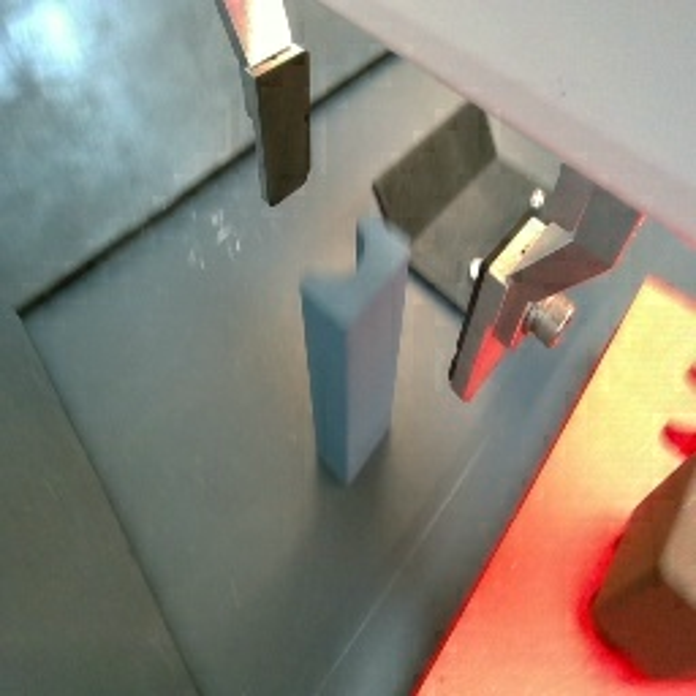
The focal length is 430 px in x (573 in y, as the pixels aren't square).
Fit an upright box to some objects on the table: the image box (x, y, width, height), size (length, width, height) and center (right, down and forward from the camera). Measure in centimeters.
- blue rectangular block: [302, 220, 106, 264]; [4.0, 2.3, 10.0]; [0.4, 1.0, 19.3] cm

